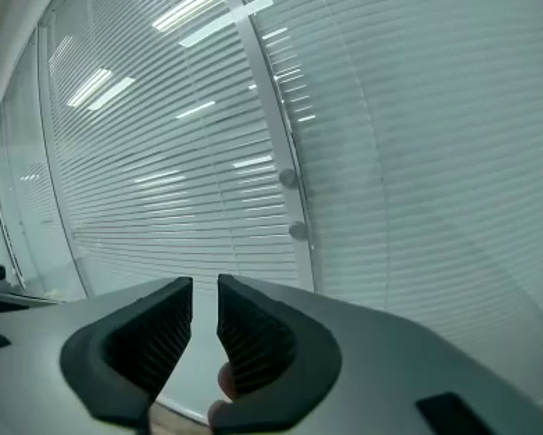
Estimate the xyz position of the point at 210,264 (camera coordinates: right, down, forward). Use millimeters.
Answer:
(-163, 135, 570)

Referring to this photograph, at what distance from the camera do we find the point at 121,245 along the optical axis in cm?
65.5

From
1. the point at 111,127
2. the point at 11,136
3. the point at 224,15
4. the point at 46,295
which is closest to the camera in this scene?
the point at 224,15

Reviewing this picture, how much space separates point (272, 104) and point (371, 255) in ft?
1.232

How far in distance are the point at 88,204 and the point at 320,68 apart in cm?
94.3

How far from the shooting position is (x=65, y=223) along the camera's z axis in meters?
0.753

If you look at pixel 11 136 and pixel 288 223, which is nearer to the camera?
pixel 288 223

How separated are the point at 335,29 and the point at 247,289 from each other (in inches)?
19.19

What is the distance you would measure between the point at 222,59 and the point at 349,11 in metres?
0.296

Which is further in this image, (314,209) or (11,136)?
(11,136)

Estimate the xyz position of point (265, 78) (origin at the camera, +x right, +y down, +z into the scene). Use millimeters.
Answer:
(3, -282, 378)

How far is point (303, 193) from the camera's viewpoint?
450 mm

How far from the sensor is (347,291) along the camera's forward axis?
1.642ft

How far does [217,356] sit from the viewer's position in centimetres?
69.4

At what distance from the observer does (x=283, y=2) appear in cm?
32.2

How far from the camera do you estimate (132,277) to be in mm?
691

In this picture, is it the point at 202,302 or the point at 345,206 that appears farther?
the point at 202,302

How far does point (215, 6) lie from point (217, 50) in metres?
0.126

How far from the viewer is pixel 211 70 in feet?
1.305

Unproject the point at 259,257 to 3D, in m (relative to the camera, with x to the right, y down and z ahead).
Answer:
(-0.028, 0.099, 0.526)

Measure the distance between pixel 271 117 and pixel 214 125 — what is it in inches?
5.48

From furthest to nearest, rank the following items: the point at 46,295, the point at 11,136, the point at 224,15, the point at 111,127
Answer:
the point at 46,295
the point at 11,136
the point at 111,127
the point at 224,15

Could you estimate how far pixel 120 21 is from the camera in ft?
1.231
